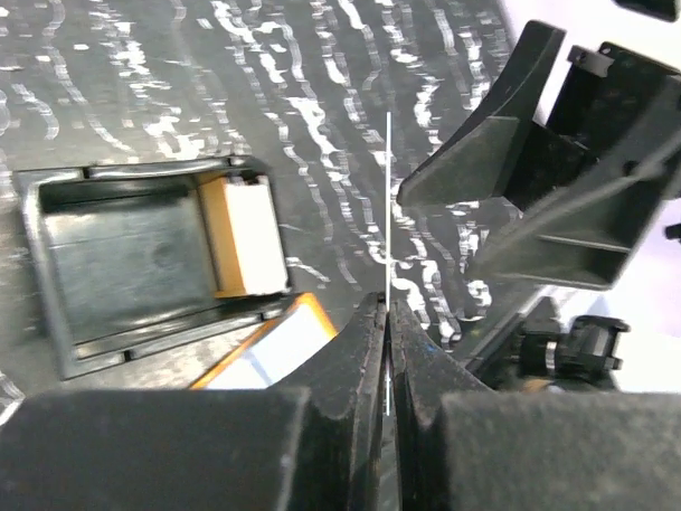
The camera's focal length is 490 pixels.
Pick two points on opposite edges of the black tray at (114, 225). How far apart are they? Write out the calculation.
Physical size ≈ 11.8 cm
Edges: (138, 164), (178, 346)
Size in the image = √((178 - 138)² + (346 - 164)²) = 186 px
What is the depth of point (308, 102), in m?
0.477
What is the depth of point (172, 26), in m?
0.399
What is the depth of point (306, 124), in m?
0.475
